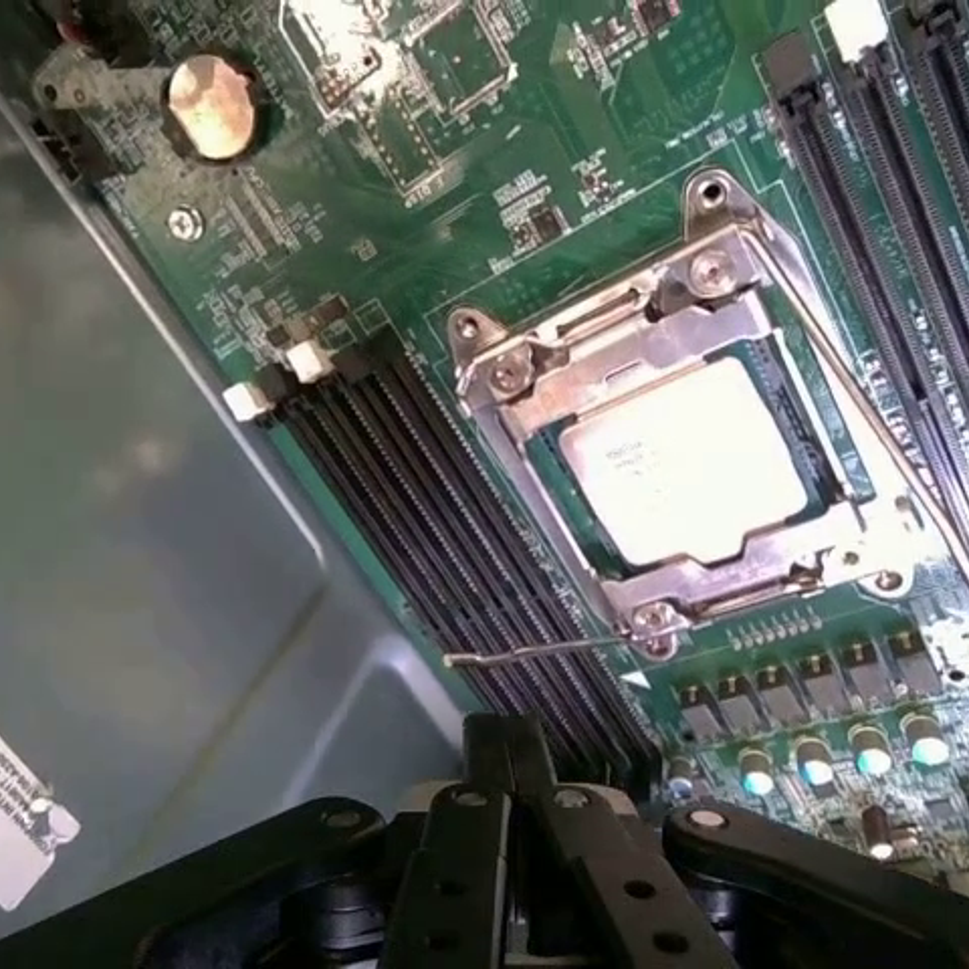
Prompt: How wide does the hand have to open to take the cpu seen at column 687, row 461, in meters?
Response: 0.043 m.

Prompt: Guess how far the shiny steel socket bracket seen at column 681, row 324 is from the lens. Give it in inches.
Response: 6.2 in.

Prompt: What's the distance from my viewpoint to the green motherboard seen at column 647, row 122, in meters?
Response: 0.148 m.

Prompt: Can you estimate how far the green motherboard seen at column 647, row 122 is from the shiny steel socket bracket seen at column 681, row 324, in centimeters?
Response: 3.8 cm.

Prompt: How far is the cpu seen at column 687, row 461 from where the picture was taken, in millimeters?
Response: 170 mm.

